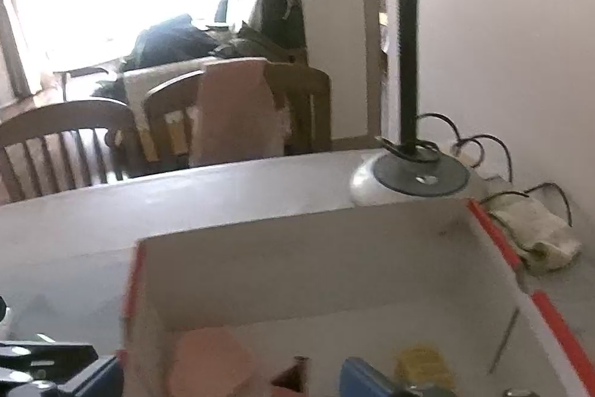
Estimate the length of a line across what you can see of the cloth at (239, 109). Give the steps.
True span ≈ 18.4 cm
Opposite edges: (197, 114), (275, 105)
Span in pixels = √((275 - 197)² + (114 - 105)²) = 79 px
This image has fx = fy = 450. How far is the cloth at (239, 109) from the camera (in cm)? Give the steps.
Distance = focal length × true span / span in pixels = 450 × 18.4 / 79 = 104.8 cm
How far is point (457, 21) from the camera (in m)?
0.631
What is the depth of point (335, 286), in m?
0.370
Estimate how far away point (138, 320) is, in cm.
29.8
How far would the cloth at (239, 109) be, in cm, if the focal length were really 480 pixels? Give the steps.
Distance = focal length × true span / span in pixels = 480 × 18.4 / 79 = 111.8 cm
